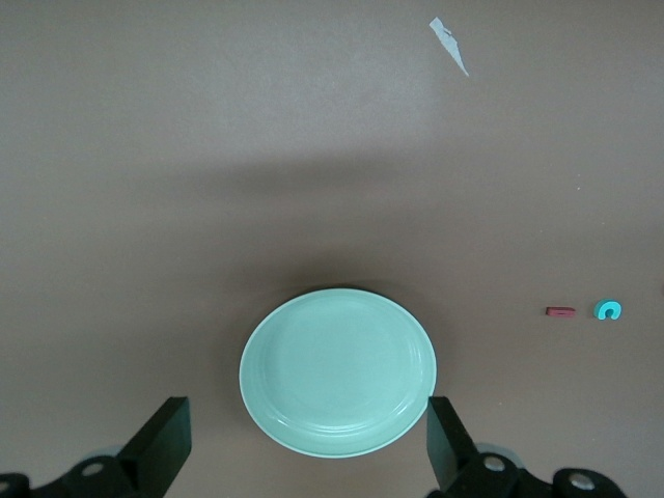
- Say whether the green plate at column 339, row 371 is left of the gripper.
- No
- relative position of the white paper scrap at column 448, row 47 wrt fingertips in gripper coords
- Right by 4.2 in, up by 8.7 in, forward by 7.7 in
- Forward distance along the gripper's axis, fingertips to the green plate at column 339, row 371?
- 9.9 in
